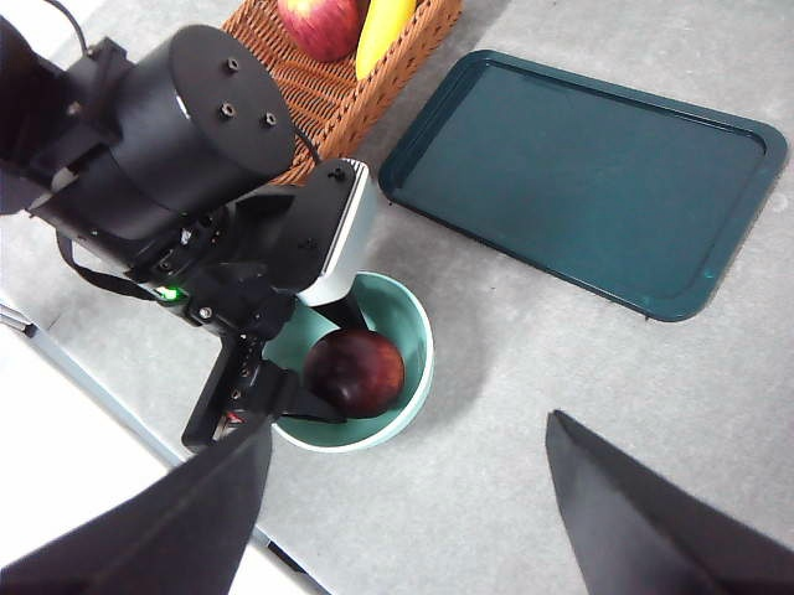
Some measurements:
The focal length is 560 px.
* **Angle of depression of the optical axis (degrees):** 60
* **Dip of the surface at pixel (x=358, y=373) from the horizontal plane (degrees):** 34
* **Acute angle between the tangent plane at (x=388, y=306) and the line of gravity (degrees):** 23
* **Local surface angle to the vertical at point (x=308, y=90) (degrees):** 90
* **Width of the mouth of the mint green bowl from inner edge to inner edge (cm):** 10.5
